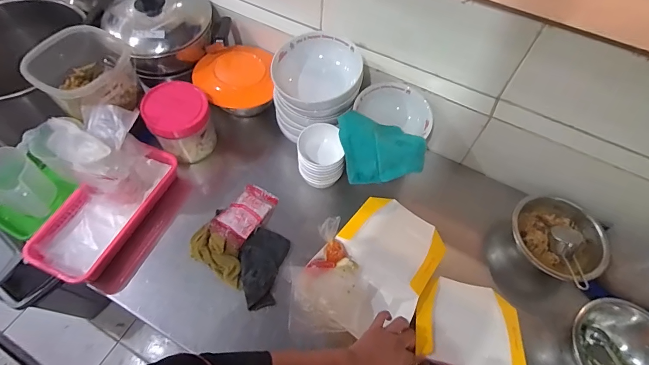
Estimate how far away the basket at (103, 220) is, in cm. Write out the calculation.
Opposite edges: (156, 148), (51, 274)
Real span ≈ 31.2 cm
Span in the image = √((156 − 51)² + (274 − 148)²) = 164 px
Focal length ≈ 350 px
Depth = focal length × real span ÷ span in the image = 350 × 31.2 ÷ 164 = 66.6 cm
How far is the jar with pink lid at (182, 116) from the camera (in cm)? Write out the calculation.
Opposite edges: (181, 81), (181, 162)
Real span ≈ 16.9 cm
Span in the image = 162 − 81 = 81 px
Depth = focal length × real span ÷ span in the image = 350 × 16.9 ÷ 81 = 73.0 cm
